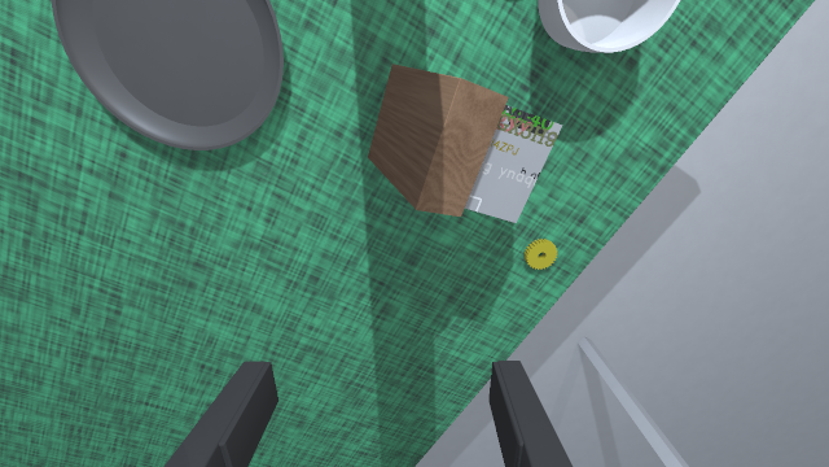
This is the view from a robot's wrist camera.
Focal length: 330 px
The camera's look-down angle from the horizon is 65°.
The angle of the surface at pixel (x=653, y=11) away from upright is 6°.
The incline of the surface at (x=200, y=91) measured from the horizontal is 0°.
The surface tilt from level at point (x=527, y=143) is 0°.
